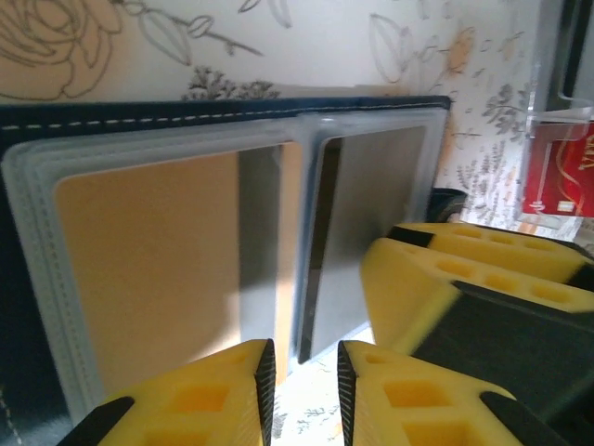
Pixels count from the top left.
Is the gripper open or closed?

The gripper is open, as there is a visible gap between its fingertips.

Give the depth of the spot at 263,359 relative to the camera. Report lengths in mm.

81 mm

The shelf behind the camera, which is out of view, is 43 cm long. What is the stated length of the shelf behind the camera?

The shelf is stated to be 43 cm long.

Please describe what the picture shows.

The picture shows yellow and black gripper fingers in front of flat cards in clear sleeves with dark stitched edging, resting on a pale surface with a floral pattern, with a red item in clear plastic at the upper right.

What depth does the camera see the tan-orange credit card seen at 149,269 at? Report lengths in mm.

80 mm

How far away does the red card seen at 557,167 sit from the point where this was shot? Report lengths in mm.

244 mm

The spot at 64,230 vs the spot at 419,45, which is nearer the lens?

The spot at 64,230

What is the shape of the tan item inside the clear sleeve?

The tan item is rectangular.

